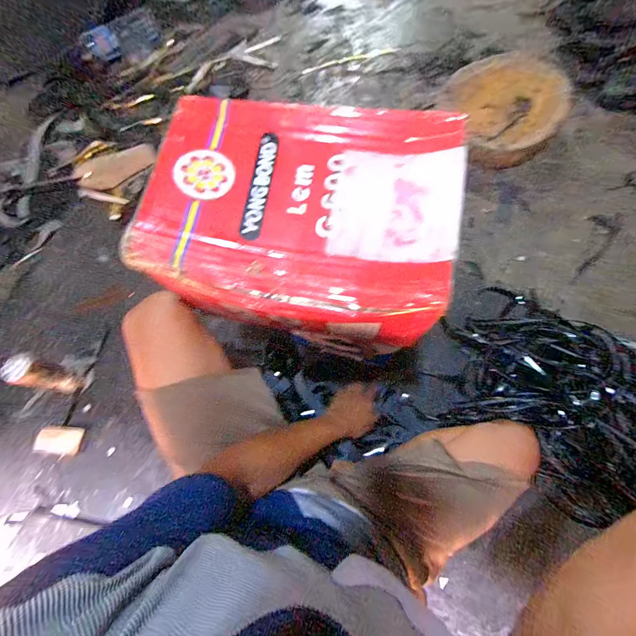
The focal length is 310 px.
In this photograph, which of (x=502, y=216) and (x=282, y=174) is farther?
(x=502, y=216)

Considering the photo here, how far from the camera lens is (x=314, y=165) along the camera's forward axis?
0.370 m

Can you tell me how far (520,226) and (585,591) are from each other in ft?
2.737

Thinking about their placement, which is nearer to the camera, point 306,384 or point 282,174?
point 282,174

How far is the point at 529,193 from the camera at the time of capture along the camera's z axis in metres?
0.890

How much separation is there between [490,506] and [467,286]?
0.483 m

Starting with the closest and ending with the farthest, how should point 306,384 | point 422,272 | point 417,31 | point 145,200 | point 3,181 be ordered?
point 422,272 < point 145,200 < point 306,384 < point 3,181 < point 417,31

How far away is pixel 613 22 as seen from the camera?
3.356 feet

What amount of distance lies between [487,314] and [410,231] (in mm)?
523

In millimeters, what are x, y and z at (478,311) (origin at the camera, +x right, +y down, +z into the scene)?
(386, -16, 753)

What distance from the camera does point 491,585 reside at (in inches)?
23.19

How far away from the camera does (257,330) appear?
1.735 ft

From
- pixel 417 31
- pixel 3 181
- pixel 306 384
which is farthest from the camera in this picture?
pixel 417 31

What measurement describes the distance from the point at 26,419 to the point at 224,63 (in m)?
1.226

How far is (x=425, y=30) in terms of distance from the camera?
1178mm

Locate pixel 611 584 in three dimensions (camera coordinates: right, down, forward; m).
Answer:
(0.293, 0.265, 0.312)

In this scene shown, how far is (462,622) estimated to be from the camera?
58.0cm

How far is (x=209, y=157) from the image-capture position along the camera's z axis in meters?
0.376

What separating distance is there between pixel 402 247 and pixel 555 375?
54.1 cm

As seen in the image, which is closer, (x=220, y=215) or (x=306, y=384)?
(x=220, y=215)

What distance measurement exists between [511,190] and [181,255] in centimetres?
95.8

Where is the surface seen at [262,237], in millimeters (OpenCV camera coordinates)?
(-64, -93, 360)

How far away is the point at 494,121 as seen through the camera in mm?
926
